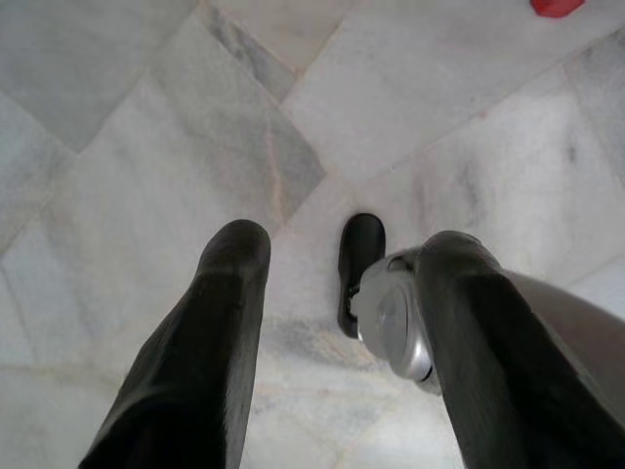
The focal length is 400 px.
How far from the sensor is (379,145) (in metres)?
0.62

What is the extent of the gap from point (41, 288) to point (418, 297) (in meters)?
0.73

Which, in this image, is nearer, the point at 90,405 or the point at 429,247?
the point at 429,247

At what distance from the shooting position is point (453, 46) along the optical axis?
0.61 meters

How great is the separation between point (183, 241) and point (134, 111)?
21.9 centimetres

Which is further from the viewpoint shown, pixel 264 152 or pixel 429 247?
pixel 264 152

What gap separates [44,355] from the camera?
65.6 cm

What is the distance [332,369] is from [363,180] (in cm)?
30.9

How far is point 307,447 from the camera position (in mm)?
655

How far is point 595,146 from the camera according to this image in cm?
62.4

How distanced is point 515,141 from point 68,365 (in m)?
0.81

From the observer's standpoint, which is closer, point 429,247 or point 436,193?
point 429,247

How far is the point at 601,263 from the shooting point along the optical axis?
63.6 cm

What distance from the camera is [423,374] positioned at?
282 millimetres

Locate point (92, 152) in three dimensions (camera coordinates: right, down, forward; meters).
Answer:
(-0.358, -0.129, 0.631)

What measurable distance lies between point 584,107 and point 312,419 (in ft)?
2.17

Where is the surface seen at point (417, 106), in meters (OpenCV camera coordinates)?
(0.157, -0.199, 0.617)

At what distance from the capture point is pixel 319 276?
24.99 inches

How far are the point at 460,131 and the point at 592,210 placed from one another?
0.25 m

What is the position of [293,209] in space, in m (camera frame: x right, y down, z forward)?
(-0.036, -0.038, 0.629)

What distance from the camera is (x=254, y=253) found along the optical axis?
0.299 ft
